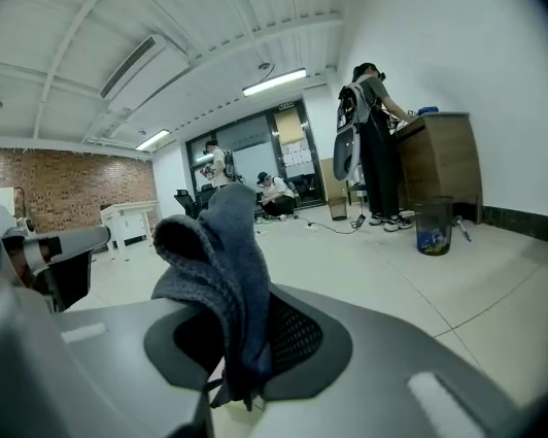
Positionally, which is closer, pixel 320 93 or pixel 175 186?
pixel 320 93

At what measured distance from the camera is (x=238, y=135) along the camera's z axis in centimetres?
360.8

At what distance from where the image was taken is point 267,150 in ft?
11.525

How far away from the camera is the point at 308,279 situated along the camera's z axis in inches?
28.98

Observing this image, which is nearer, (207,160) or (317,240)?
(317,240)

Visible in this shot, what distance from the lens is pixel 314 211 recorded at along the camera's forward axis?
9.275 feet

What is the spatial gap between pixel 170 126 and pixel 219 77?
1.952 m

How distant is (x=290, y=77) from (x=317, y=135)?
4.093 feet

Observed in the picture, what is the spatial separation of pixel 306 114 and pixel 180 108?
2.884 meters

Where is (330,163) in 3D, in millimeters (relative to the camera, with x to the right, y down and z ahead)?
(1136, -1092, 2947)

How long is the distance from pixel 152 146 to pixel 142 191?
1439 mm

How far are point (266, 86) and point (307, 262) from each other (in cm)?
287.9

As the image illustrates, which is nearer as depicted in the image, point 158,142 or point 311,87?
point 311,87

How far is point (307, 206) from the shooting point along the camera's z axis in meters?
3.506

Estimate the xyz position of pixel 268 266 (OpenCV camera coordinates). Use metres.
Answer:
(-0.032, 0.297, 0.958)

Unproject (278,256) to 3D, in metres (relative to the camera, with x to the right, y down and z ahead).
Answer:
(0.036, 0.266, 1.108)

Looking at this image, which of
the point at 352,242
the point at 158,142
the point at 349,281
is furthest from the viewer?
the point at 158,142

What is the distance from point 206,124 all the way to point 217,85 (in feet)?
4.352

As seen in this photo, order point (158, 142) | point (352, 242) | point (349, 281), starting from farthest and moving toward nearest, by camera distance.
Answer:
point (158, 142) → point (352, 242) → point (349, 281)

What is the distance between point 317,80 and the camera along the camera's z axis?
262.5 cm

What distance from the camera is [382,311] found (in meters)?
0.428

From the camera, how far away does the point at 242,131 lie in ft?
11.691

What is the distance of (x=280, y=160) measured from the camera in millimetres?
3472
